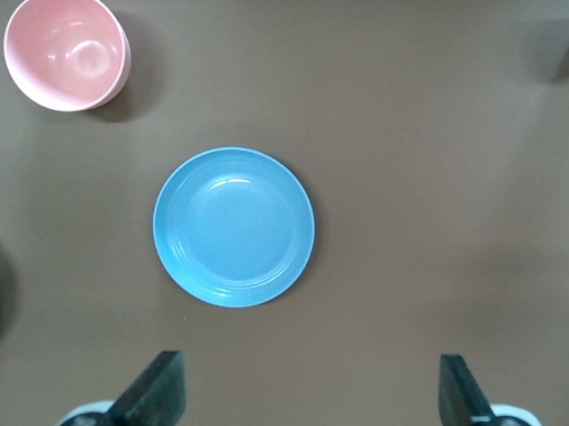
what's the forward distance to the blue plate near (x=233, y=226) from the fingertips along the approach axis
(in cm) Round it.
Approx. 39 cm.
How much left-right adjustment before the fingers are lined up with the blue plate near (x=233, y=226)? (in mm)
126 mm left.
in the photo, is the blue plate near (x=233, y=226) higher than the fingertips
Yes.
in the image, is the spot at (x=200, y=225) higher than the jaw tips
Yes.
